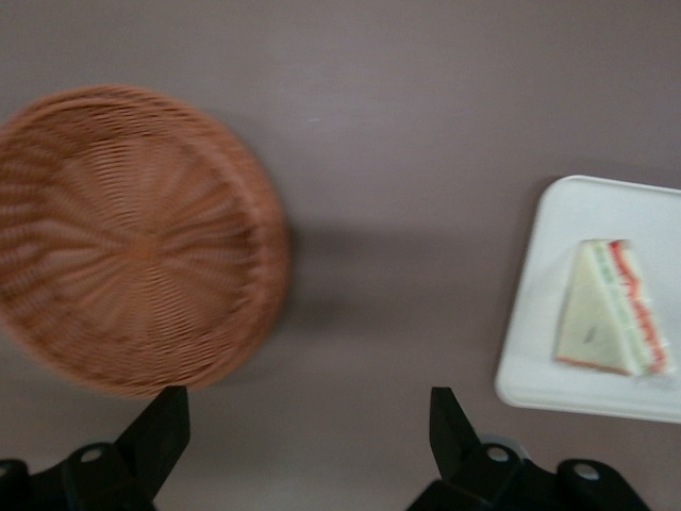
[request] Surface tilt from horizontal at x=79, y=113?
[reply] Approximately 58 degrees.
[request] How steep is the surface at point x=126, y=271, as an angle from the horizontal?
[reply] Approximately 2 degrees.
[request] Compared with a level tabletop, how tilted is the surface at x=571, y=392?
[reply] Approximately 0 degrees.
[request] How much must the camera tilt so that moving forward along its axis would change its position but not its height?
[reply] Approximately 77 degrees.
